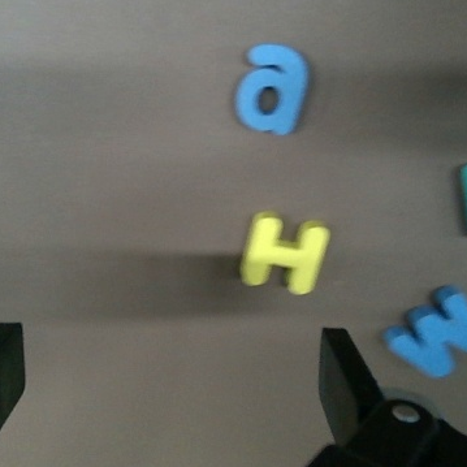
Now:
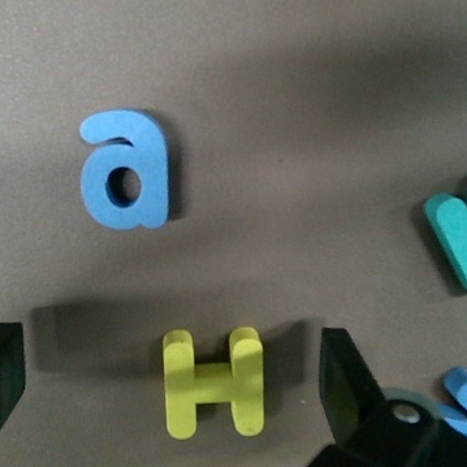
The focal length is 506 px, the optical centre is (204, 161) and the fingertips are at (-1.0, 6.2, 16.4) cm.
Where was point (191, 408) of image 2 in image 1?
[264, 266]
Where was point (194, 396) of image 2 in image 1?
[269, 258]
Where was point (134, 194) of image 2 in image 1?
[272, 108]
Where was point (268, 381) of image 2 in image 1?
[325, 262]
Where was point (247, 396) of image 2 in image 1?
[308, 267]
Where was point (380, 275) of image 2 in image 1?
[417, 209]
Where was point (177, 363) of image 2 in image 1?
[264, 233]
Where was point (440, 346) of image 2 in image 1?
[443, 268]
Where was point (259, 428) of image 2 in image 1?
[309, 290]
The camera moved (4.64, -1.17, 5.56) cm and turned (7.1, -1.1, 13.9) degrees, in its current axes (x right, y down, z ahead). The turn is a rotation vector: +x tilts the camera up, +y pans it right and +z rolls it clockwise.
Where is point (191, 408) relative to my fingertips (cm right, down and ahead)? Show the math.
Same point in image 1: (264, 266)
Lens distortion: small
Corrected for the turn = (264, 266) rotated by (-7.1, 1.1, -13.9) degrees = (308, 314)
Parallax in x = 308 - 191 = 117 px
Pixels from centre = 308 - 204 = 104 px
Depth = (focal length * move right - pixels from centre * move ahead) / parallax = (506 * 4.64 - 104 * 5.56) / 117 = (2347.84 - 578.24) / 117 = 1769.6 / 117 = 15.1 cm
Right of the camera = (x - centre x) * depth / focal length = (191 - 204) * 15.1 / 506 = -0.4 cm
Down from the camera = (y - centre y) * depth / focal length = (408 - 161) * 15.1 / 506 = 7.4 cm
From the fingertips = (right, down, depth) - fingertips = (-0.4, 7.4, 15.1) - (-1.0, 6.2, 16.4) = (0.6, 1.2, -1.3) cm
Between the fingers? maybe
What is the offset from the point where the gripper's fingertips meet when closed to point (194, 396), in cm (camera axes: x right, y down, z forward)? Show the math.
Same point in image 1: (269, 258)
Lens distortion: small
Corrected for the turn = (269, 258) rotated by (-7.1, 1.1, -13.9) degrees = (311, 304)
Parallax in x = 311 - 194 = 117 px
Pixels from centre = 311 - 204 = 107 px
Depth = (focal length * move right - pixels from centre * move ahead) / parallax = (506 * 4.64 - 107 * 5.56) / 117 = (2347.84 - 594.92) / 117 = 1752.92 / 117 = 15.0 cm
Right of the camera = (x - centre x) * depth / focal length = (194 - 204) * 15.0 / 506 = -0.3 cm
Down from the camera = (y - centre y) * depth / focal length = (396 - 161) * 15.0 / 506 = 7.0 cm
From the fingertips = (right, down, depth) - fingertips = (-0.3, 7.0, 15.0) - (-1.0, 6.2, 16.4) = (0.7, 0.8, -1.4) cm
Between the fingers? yes
